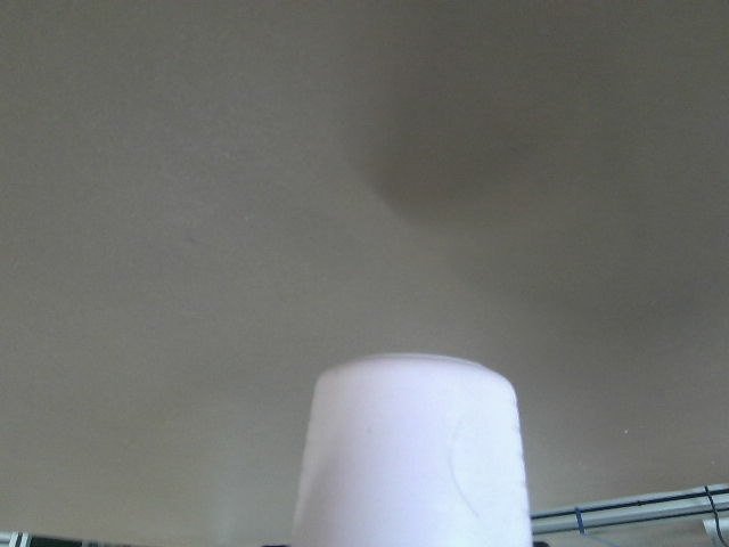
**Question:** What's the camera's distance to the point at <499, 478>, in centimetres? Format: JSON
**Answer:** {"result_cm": 10.7}

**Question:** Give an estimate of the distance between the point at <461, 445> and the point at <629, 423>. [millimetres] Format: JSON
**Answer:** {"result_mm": 270}

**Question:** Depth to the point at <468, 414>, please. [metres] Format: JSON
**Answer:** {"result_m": 0.112}

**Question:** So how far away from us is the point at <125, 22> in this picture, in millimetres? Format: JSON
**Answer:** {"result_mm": 106}

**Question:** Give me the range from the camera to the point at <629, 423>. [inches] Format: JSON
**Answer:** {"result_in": 12.9}

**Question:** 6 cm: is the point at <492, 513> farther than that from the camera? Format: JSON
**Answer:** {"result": true}

